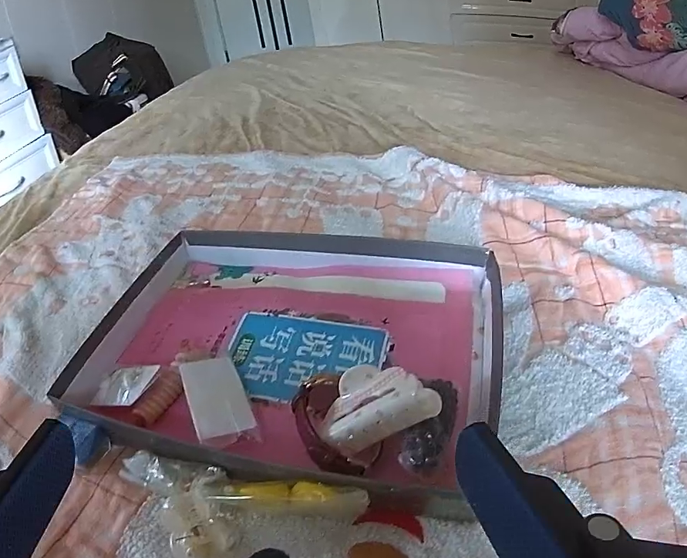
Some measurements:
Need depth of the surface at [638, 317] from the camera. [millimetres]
352
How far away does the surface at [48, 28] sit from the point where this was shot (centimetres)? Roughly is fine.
171
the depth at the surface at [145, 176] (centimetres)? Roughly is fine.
70
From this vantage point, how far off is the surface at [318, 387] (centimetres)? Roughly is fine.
30
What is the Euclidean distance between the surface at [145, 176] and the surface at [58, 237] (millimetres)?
192
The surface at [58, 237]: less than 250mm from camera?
No.
